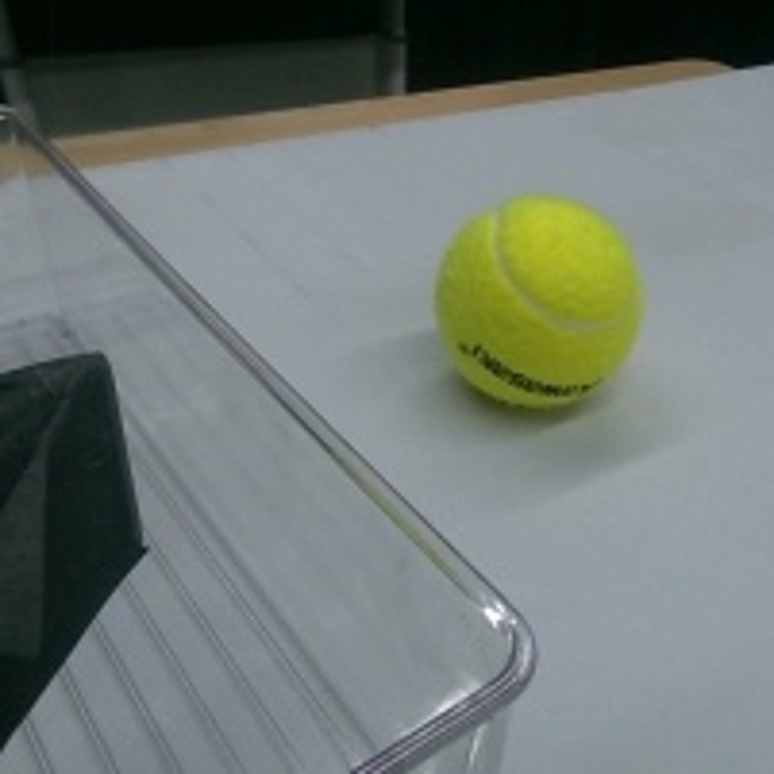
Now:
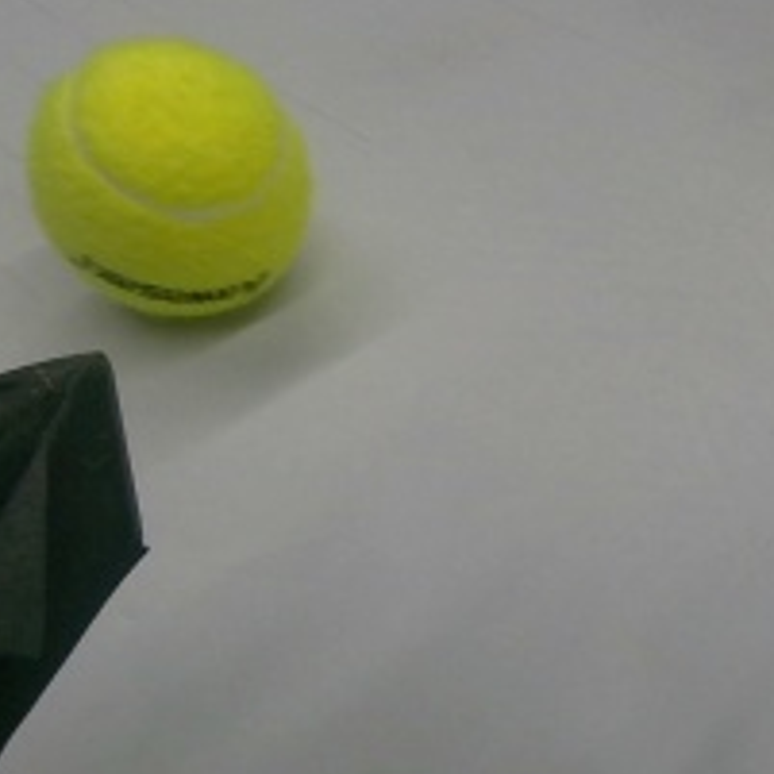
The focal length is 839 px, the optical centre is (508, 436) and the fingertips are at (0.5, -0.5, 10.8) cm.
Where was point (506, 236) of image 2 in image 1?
[767, 383]
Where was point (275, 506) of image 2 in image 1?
[605, 563]
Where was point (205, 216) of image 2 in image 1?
[580, 328]
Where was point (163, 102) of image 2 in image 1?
[568, 241]
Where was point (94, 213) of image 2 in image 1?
[502, 314]
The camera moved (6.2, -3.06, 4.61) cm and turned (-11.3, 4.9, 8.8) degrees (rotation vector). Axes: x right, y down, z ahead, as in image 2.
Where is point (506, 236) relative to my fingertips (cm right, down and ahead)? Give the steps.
Match in image 1: (767, 383)
Lens distortion: small
Corrected for the turn = (767, 383) rotated by (11.3, -4.9, -8.8) degrees = (674, 181)
Parallax in x = 674 - 506 = 168 px
Pixels from centre = 674 - 508 = 166 px
Depth = (focal length * move right - pixels from centre * move ahead) / parallax = (839 * 6.2 - 166 * 4.61) / 168 = (5201.8 - 765.26) / 168 = 4436.54 / 168 = 26.4 cm
Right of the camera = (x - centre x) * depth / focal length = (506 - 508) * 26.4 / 839 = -0.1 cm
Down from the camera = (y - centre y) * depth / focal length = (236 - 436) * 26.4 / 839 = -6.3 cm
Offset = (right, down, depth) - fingertips = (-0.1, -6.3, 26.4) - (0.5, -0.5, 10.8) = (-0.6, -5.8, 15.6) cm
Would closing now pinch that exact spot? no
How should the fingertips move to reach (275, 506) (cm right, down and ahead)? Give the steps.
Match in image 1: (605, 563)
Lens distortion: small
Corrected for the turn = (605, 563) rotated by (11.3, -4.9, -8.8) degrees = (538, 386)
Parallax in x = 538 - 275 = 263 px
Pixels from centre = 538 - 508 = 30 px
Depth = (focal length * move right - pixels from centre * move ahead) / parallax = (839 * 6.2 - 30 * 4.61) / 263 = (5201.8 - 138.3) / 263 = 5063.5 / 263 = 19.3 cm
Right of the camera = (x - centre x) * depth / focal length = (275 - 508) * 19.3 / 839 = -5.4 cm
Down from the camera = (y - centre y) * depth / focal length = (506 - 436) * 19.3 / 839 = 1.6 cm
Offset = (right, down, depth) - fingertips = (-5.4, 1.6, 19.3) - (0.5, -0.5, 10.8) = (-5.9, 2.1, 8.5) cm
Would closing now pinch that exact spot? no
